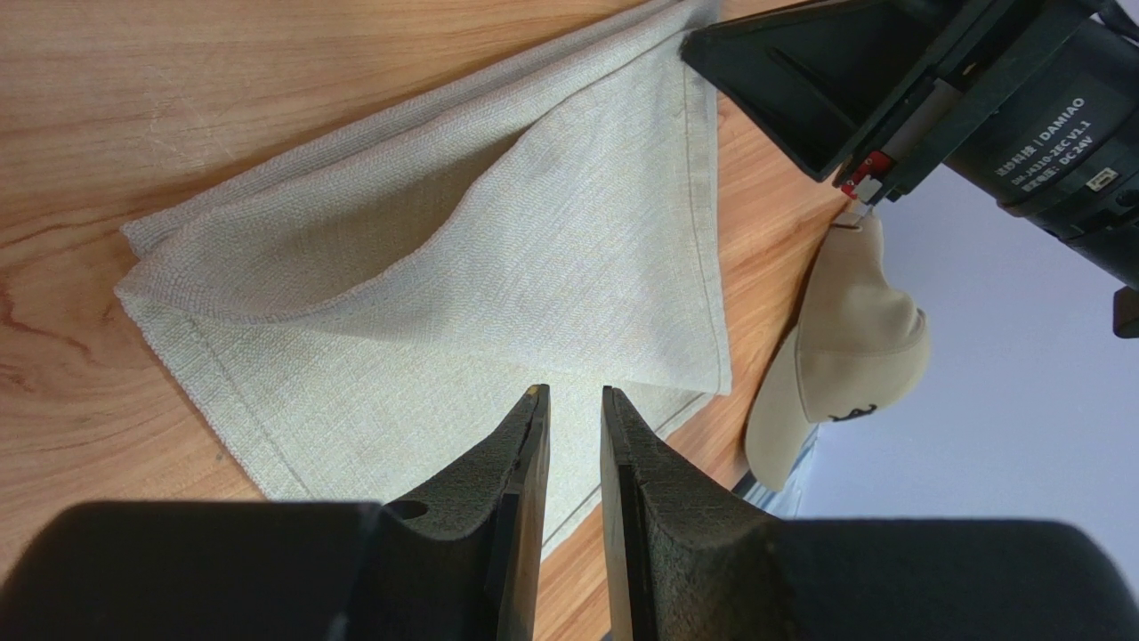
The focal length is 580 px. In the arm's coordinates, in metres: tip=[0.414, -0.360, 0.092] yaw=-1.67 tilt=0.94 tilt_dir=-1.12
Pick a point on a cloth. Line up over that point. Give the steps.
Cloth: pixel (456, 256)
Going straight down, the gripper lands at: (410, 321)
Error right in the picture: about 0.020 m
Error up in the picture: about 0.018 m
Picture right, in the arm's axes = (cos(yaw), sin(yaw)) = (cos(-1.67), sin(-1.67)) = (-0.099, -0.995)
Picture up, in the arm's axes = (-sin(yaw), cos(yaw)) = (0.995, -0.099)
Move = error right * picture right + error up * picture up = 0.020 * (-0.099, -0.995) + 0.018 * (0.995, -0.099) = (0.016, -0.022) m
New position = tip + move = (0.414, -0.360) + (0.016, -0.022) = (0.430, -0.382) m
Length of the move = sqrt(0.016^2 + (-0.022)^2) = 0.027 m
Lined up before moving (within 0.02 m)? 0.027 >= 0.02, so no
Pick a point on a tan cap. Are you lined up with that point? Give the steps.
Tan cap: pixel (852, 357)
Going straight down, the gripper lands at: (410, 321)
Error right in the picture: about 0.386 m
Error up in the picture: about -0.149 m
Picture right, in the arm's axes = (cos(yaw), sin(yaw)) = (cos(-1.67), sin(-1.67)) = (-0.099, -0.995)
Picture up, in the arm's axes = (-sin(yaw), cos(yaw)) = (0.995, -0.099)
Move = error right * picture right + error up * picture up = 0.386 * (-0.099, -0.995) + (-0.149) * (0.995, -0.099) = (-0.186, -0.369) m
New position = tip + move = (0.414, -0.360) + (-0.186, -0.369) = (0.228, -0.729) m
Length of the move = sqrt((-0.186)^2 + (-0.369)^2) = 0.413 m
Lined up (within 0.02 m)? 0.413 >= 0.02, so no
